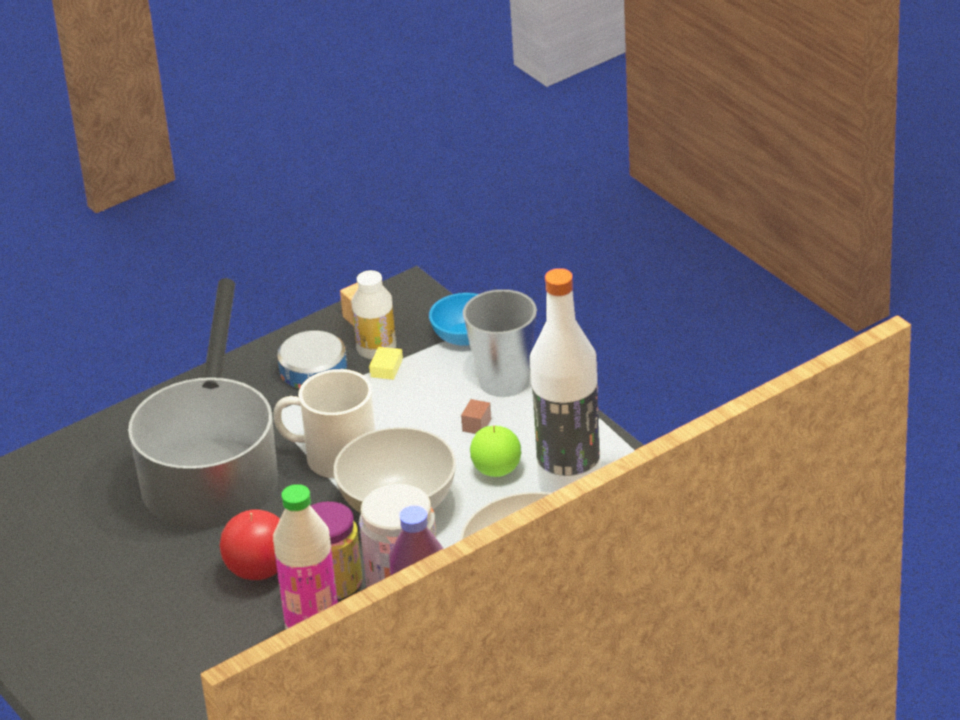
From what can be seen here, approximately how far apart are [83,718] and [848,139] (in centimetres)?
211.9

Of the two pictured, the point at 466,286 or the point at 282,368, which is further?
the point at 466,286

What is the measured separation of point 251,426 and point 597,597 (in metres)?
0.783

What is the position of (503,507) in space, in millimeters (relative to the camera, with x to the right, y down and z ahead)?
(27, 171, 3325)

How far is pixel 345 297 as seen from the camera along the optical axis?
366.5cm

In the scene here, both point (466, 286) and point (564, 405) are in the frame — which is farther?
point (466, 286)

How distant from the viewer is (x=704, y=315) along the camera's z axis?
509.6cm

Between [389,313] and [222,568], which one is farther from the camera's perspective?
[389,313]

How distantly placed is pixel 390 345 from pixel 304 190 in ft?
6.254

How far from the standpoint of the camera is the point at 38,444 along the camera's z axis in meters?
3.526

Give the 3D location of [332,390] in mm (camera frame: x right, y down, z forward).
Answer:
(-178, 37, 3460)

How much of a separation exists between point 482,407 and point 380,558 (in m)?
0.354

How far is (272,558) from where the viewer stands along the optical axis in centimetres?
326.2

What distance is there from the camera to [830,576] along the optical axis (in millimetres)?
3032

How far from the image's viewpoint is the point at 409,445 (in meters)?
3.419

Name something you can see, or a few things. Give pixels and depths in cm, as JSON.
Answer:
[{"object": "bottle", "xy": [564, 392], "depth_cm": 327.7}]

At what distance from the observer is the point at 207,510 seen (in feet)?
11.035

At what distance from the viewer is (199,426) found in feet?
11.460
